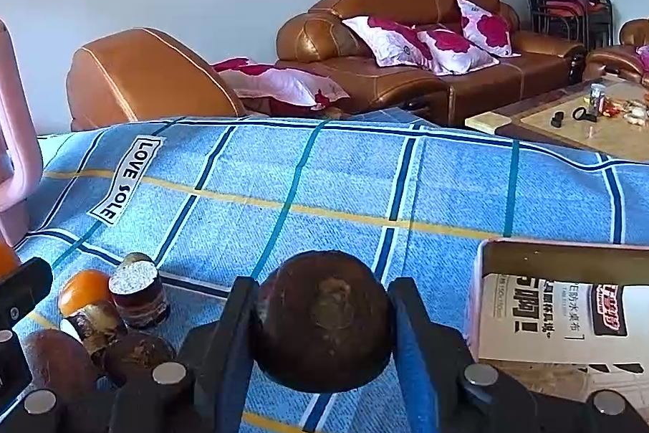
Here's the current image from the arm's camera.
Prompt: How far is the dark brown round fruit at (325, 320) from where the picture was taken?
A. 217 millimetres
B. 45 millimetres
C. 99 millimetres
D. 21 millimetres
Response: C.

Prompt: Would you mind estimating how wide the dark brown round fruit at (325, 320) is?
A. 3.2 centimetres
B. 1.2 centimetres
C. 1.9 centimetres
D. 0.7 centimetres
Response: A.

